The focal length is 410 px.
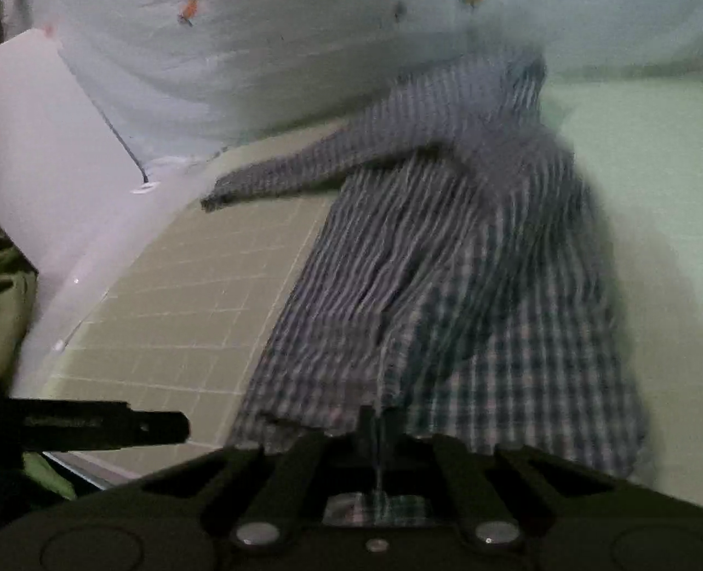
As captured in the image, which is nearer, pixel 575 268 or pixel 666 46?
pixel 575 268

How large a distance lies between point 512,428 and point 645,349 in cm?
10.5

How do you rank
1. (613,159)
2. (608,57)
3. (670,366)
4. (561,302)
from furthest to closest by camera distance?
1. (608,57)
2. (613,159)
3. (561,302)
4. (670,366)

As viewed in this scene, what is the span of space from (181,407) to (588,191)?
41.5 centimetres

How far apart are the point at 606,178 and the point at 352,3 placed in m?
0.409

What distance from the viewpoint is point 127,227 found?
0.767 meters

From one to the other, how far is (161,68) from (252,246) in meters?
0.460

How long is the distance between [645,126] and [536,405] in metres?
0.423

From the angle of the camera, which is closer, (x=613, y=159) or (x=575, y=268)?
(x=575, y=268)

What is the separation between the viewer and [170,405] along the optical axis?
337 millimetres

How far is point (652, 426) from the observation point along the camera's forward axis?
170 millimetres

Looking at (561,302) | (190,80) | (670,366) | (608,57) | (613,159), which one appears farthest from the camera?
(190,80)

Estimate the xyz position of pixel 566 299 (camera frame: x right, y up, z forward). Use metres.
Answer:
(0.140, -0.007, 0.241)

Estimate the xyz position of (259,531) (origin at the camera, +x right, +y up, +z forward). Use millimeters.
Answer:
(-15, -37, 53)

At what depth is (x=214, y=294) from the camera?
17.35 inches

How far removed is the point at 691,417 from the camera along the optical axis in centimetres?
16.1

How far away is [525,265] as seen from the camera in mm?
268

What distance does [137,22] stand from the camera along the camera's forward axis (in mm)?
565

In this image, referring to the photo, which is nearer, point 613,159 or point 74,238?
point 613,159

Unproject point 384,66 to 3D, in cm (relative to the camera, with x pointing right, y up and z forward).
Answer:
(4.4, 32.7, 54.4)

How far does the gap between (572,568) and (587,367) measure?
0.196 metres

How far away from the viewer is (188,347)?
0.388 meters

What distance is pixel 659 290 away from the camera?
22.8 cm
